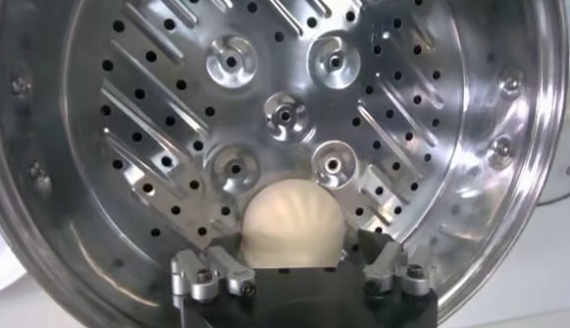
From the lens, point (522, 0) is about 174 millimetres away.
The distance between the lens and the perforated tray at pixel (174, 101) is 216 millimetres.
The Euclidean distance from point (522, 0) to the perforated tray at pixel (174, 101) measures 213 millimetres.
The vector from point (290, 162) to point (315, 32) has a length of 91 millimetres.
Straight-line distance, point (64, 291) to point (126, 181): 80 millimetres.
